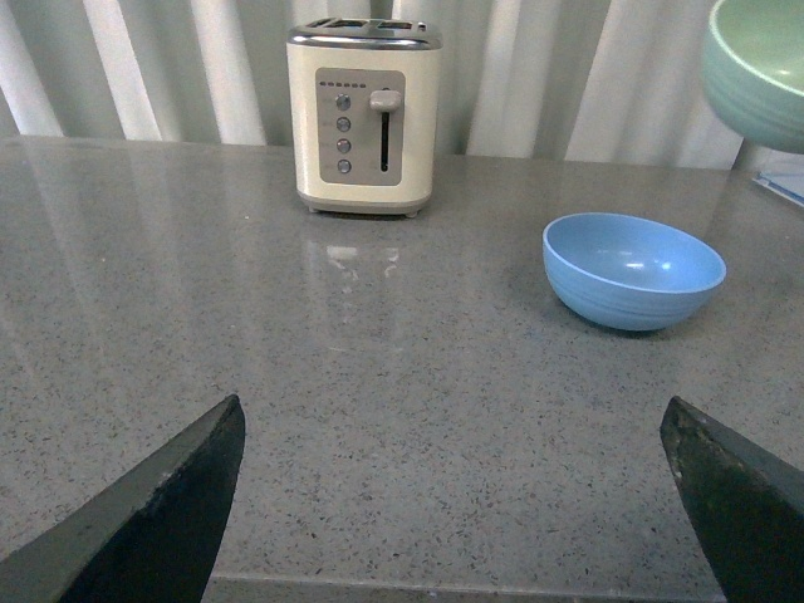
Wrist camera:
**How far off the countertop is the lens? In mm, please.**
217

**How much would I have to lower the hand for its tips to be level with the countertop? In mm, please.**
145

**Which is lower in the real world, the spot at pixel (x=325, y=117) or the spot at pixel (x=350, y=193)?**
spot at pixel (x=350, y=193)

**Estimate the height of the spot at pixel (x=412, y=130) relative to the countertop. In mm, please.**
105

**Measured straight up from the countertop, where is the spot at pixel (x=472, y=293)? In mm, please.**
0

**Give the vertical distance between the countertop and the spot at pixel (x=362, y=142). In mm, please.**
92

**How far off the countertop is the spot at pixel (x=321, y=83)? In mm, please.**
145

